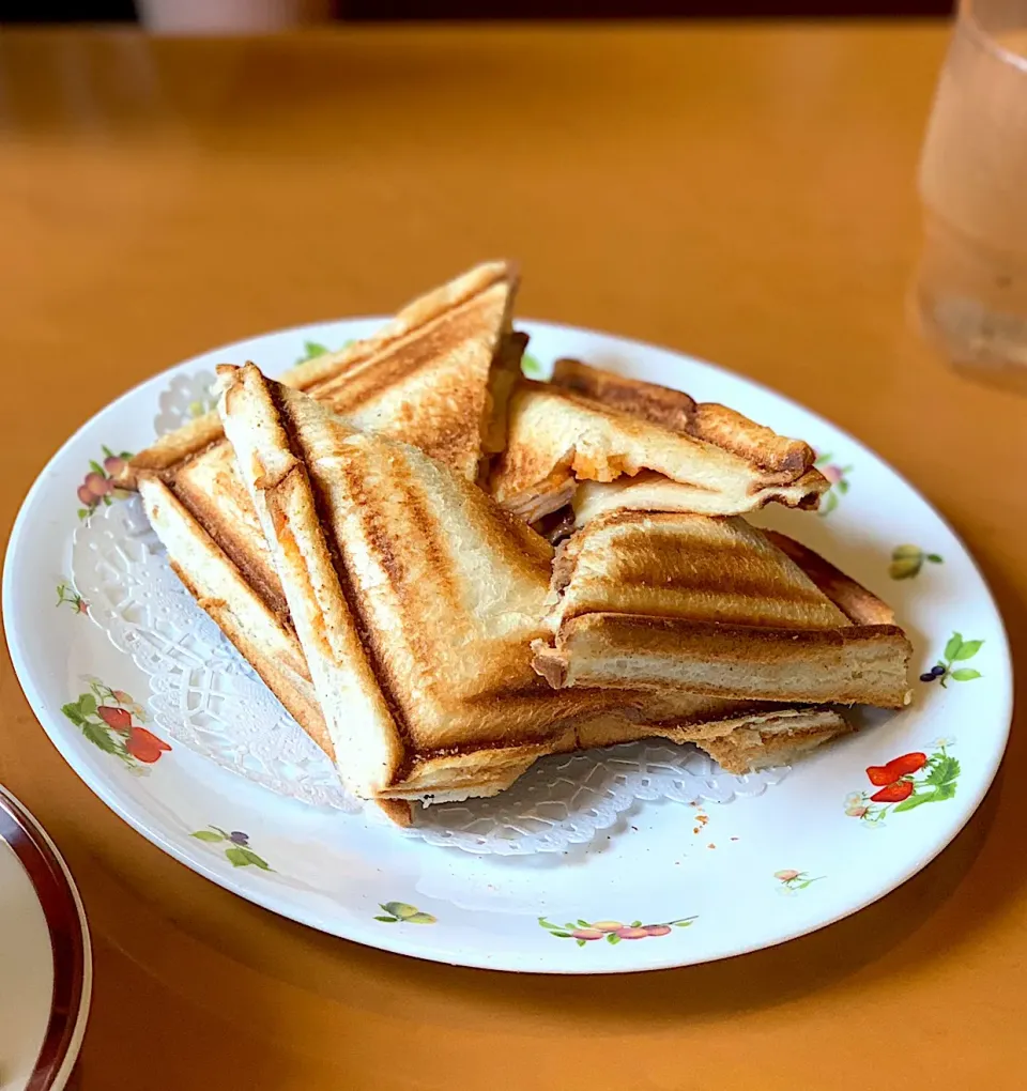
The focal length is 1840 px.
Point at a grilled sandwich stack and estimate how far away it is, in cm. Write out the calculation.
Position in the image: (509, 557)
Opposite edges: (127, 471), (908, 656)
Apparent span = √((908 - 127)² + (656 - 471)²) = 803 px
Physical span ≈ 18.2 cm
Distance from the camera = focal length · physical span / apparent span = 1840 · 18.2 / 803 = 41.7 cm
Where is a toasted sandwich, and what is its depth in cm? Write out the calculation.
Position in the image: (429, 610)
Opposite edges: (224, 423), (800, 737)
Apparent span = √((800 - 224)² + (737 - 423)²) = 656 px
Physical span ≈ 14.4 cm
Distance from the camera = focal length · physical span / apparent span = 1840 · 14.4 / 656 = 40.4 cm
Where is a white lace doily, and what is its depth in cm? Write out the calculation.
Position in the image: (279, 744)
Opposite edges: (72, 575), (754, 794)
Apparent span = √((754 - 72)² + (794 - 575)²) = 716 px
Physical span ≈ 16.3 cm
Distance from the camera = focal length · physical span / apparent span = 1840 · 16.3 / 716 = 41.9 cm
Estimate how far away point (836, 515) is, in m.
0.498
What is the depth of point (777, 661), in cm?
41.1
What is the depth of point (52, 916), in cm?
35.6
